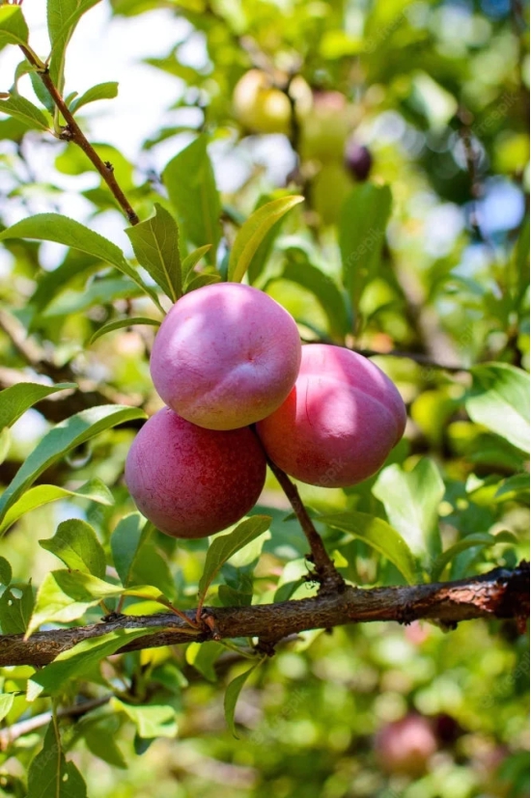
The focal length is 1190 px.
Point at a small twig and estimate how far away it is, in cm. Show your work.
Pixel: (80, 138)
Endpoints: (22, 47), (136, 223)
Apparent size = sqrt((136 - 22)^2 + (223 - 47)^2) = 210 px
True size ≈ 6.4 cm
Distance = focal length * true size / apparent size = 1190 * 6.4 / 210 = 36.3 cm
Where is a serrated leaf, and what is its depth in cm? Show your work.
Pixel: (362, 235)
Endpoints: (354, 314), (371, 183)
Apparent size = sqrt((371 - 354)^2 + (314 - 183)^2) = 132 px
True size ≈ 5.8 cm
Distance = focal length * true size / apparent size = 1190 * 5.8 / 132 = 52.3 cm
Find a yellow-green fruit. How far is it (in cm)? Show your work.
Pixel: (268, 102)
Endpoints: (233, 101), (311, 104)
Apparent size = sqrt((311 - 233)^2 + (104 - 101)^2) = 78 px
True size ≈ 4.9 cm
Distance = focal length * true size / apparent size = 1190 * 4.9 / 78 = 74.8 cm
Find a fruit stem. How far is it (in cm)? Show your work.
Pixel: (312, 536)
Endpoints: (268, 457), (337, 591)
Apparent size = sqrt((337 - 268)^2 + (591 - 457)^2) = 151 px
True size ≈ 4.9 cm
Distance = focal length * true size / apparent size = 1190 * 4.9 / 151 = 38.6 cm
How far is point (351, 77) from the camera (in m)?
0.784
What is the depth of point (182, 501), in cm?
37.1
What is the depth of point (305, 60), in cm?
73.9
